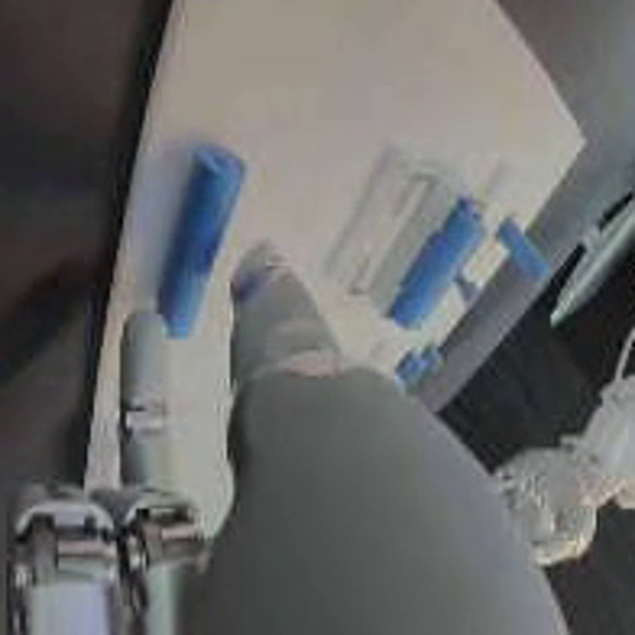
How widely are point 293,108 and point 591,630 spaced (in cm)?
190.1

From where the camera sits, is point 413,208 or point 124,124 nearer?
point 124,124

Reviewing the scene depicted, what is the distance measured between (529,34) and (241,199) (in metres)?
0.163

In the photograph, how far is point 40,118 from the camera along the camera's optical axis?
85mm

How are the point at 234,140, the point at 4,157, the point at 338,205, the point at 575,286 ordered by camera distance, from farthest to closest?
the point at 575,286 > the point at 338,205 > the point at 234,140 > the point at 4,157

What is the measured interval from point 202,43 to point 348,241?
0.113 metres

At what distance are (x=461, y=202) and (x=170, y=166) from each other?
0.140 metres

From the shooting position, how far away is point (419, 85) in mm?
168

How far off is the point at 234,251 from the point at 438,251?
0.105 metres

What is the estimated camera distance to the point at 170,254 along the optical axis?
0.133 meters

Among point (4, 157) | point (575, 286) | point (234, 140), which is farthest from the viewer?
point (575, 286)

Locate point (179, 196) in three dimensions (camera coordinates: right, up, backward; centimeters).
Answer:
(-3.9, 3.0, -12.5)

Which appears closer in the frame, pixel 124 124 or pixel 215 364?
pixel 124 124

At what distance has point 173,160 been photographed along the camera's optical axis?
116 mm

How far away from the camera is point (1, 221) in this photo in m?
0.090

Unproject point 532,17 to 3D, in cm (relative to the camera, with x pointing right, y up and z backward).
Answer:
(10.6, 11.8, -18.9)

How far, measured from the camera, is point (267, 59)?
11.8 centimetres

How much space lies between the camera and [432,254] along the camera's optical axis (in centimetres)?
21.6

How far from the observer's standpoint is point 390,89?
159mm

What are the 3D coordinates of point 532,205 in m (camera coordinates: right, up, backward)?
(0.188, 0.083, -0.366)

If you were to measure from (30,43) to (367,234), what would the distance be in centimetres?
14.8

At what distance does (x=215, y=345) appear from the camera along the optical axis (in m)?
0.185

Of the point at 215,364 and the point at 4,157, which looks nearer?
the point at 4,157
